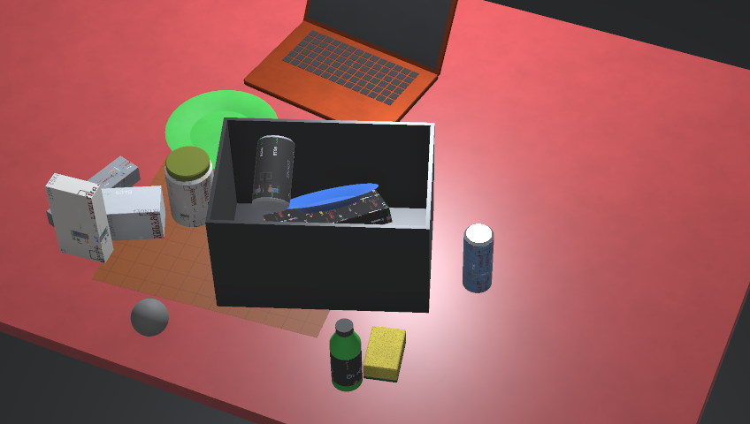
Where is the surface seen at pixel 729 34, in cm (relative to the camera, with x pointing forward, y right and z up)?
(465.2, 101.2, 50.9)

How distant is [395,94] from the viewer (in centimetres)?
327.6

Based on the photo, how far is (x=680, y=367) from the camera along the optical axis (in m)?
2.803

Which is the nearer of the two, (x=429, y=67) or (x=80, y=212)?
(x=80, y=212)

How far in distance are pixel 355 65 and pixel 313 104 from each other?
141 mm

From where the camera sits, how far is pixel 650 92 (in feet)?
10.775

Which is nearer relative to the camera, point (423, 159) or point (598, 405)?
point (598, 405)

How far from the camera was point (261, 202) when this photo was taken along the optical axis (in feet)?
9.286

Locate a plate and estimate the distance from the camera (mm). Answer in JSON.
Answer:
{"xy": [331, 198], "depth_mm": 2968}

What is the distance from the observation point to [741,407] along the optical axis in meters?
3.748

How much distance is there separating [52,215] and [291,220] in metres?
0.433

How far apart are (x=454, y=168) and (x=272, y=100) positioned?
412 mm

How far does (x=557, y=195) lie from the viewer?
3.090 m

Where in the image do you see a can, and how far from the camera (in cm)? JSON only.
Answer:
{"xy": [478, 258], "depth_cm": 285.3}

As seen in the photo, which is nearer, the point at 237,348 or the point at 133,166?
the point at 237,348

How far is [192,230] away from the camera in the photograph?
119.89 inches

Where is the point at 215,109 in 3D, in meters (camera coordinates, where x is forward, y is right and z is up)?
(3.264, -0.320, 0.205)

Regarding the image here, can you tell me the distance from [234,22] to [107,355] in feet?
2.996

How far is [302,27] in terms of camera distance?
134.82 inches
